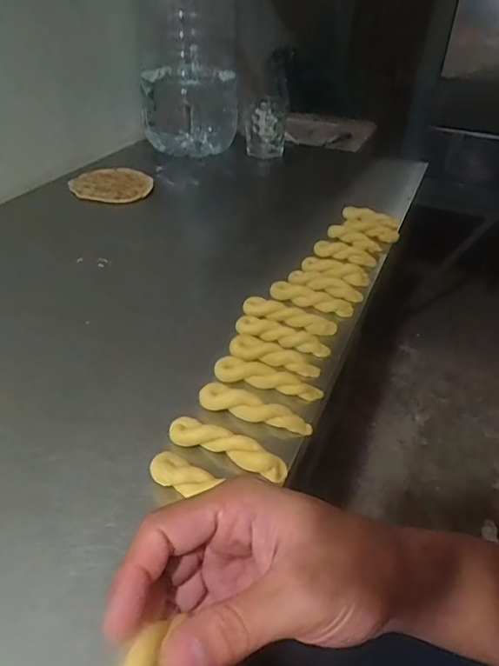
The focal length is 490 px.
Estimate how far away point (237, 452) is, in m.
0.39
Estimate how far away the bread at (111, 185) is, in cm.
82.4
